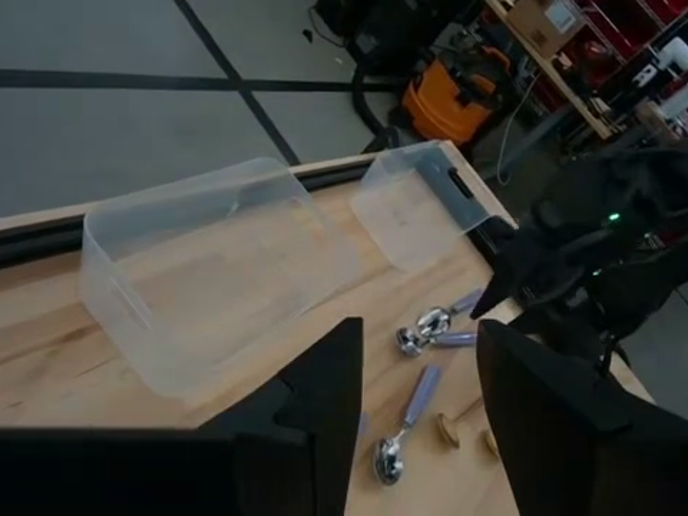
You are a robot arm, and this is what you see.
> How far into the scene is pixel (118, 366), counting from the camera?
approx. 34.9 cm
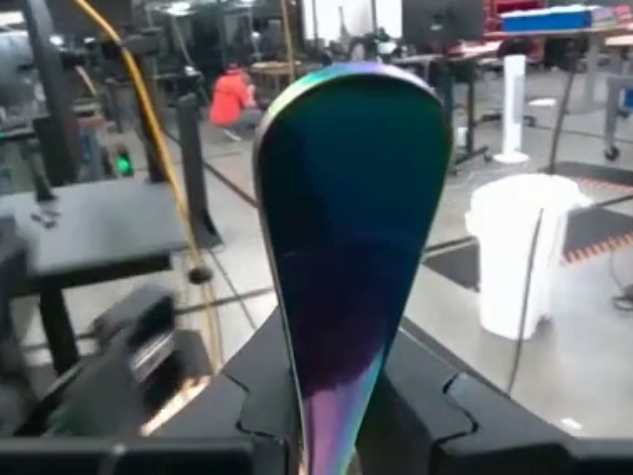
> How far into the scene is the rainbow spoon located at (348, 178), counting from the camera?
approx. 6.0 cm
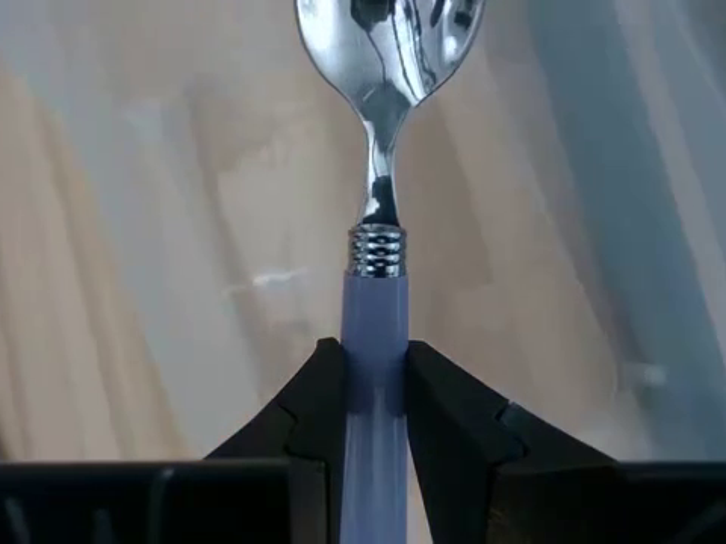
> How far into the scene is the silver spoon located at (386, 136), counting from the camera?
approx. 9.8 cm
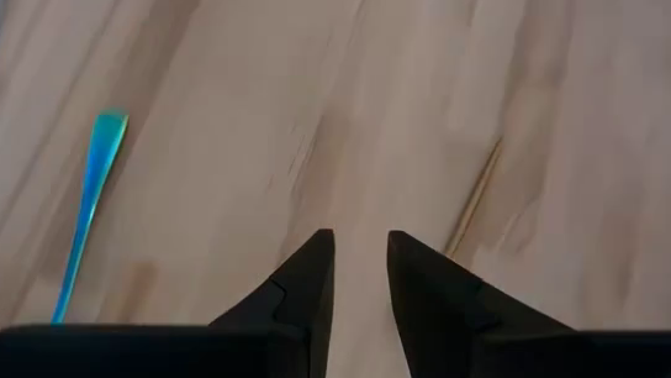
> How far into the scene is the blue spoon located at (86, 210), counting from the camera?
approx. 24.0 cm
